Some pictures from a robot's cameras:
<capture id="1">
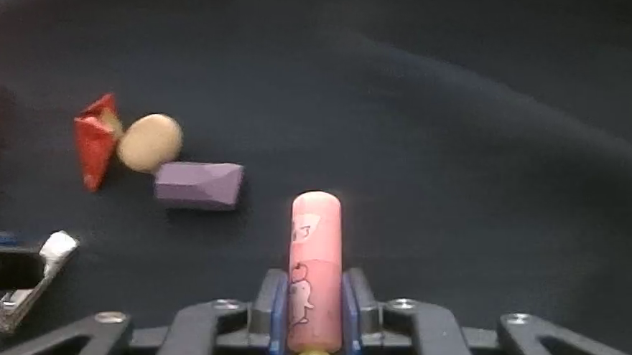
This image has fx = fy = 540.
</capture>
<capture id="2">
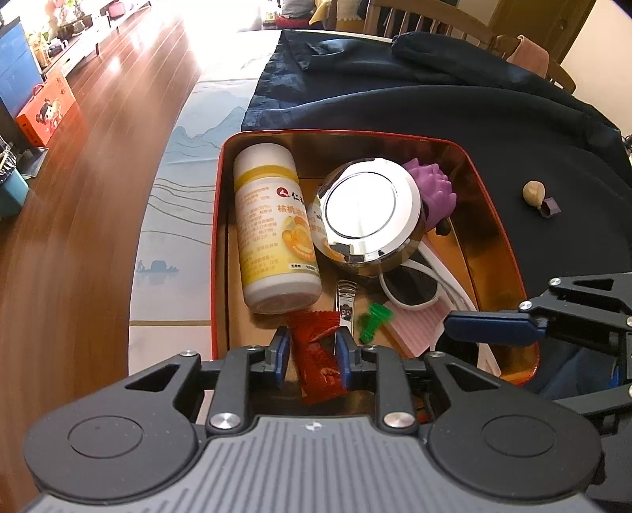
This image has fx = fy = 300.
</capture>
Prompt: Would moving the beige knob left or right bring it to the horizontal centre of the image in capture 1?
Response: right

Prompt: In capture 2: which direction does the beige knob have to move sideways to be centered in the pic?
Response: left

